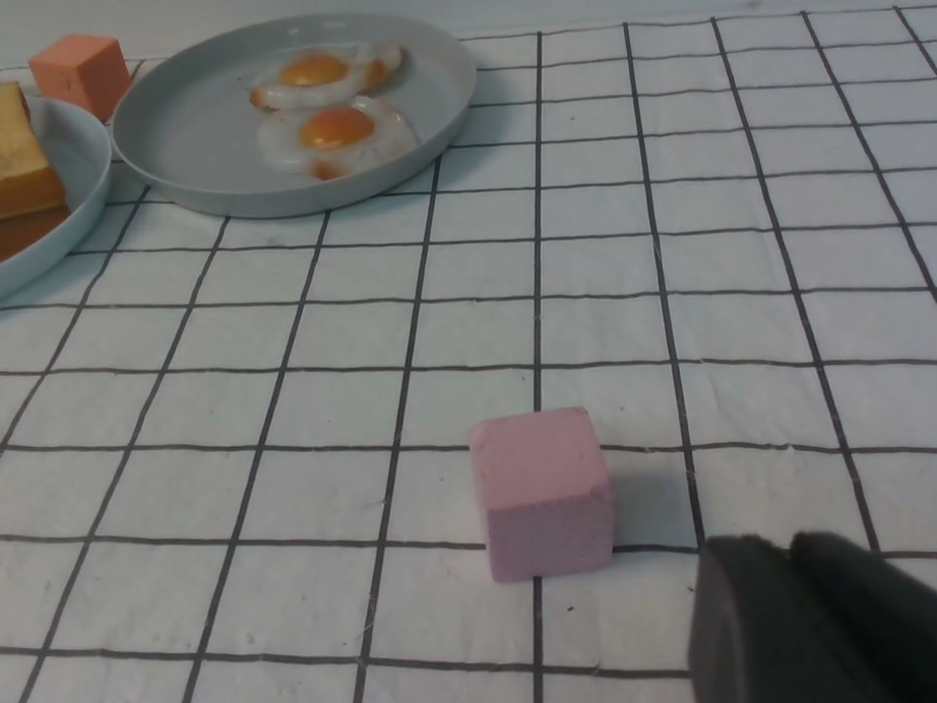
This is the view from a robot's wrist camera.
- the pink cube measured width: 4 centimeters
- camera depth of the pink cube: 25 centimeters
